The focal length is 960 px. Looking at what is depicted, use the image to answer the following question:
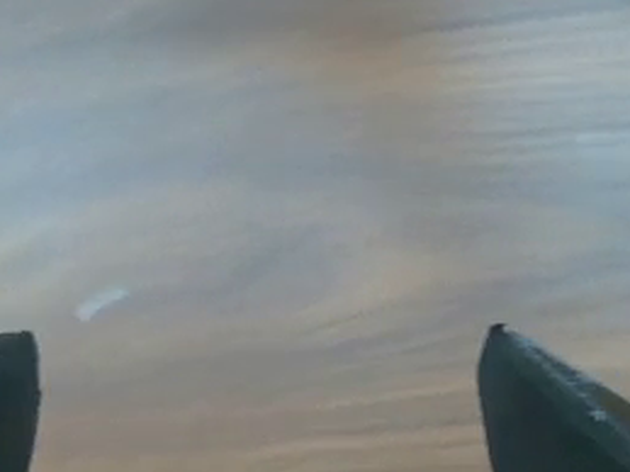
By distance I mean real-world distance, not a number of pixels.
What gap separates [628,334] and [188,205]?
140 mm

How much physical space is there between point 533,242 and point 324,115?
0.07 m

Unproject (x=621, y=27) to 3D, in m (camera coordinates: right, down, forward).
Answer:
(0.083, -0.057, 0.265)

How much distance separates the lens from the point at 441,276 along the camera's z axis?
0.29 metres

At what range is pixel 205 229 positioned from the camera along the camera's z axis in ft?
0.97

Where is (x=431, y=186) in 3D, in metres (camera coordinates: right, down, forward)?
(0.034, -0.015, 0.285)

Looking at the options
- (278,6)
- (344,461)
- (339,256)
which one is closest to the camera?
(278,6)

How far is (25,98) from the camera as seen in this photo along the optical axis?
0.28 m

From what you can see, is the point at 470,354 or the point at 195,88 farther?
the point at 470,354

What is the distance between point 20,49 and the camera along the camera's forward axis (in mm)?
279

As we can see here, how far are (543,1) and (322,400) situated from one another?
0.14 meters

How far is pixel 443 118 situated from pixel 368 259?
4.9 cm

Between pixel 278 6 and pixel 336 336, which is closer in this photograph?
pixel 278 6

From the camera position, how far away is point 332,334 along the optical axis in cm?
30.4

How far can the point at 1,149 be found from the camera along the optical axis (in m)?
0.29

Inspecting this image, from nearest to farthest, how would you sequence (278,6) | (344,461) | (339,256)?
(278,6), (339,256), (344,461)

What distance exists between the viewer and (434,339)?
0.30m

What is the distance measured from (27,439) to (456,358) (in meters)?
0.18

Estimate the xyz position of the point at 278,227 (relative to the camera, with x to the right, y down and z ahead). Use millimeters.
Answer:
(-11, -3, 293)

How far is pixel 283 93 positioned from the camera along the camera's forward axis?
278 mm

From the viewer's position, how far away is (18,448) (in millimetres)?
137

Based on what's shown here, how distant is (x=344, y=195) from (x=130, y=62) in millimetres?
74
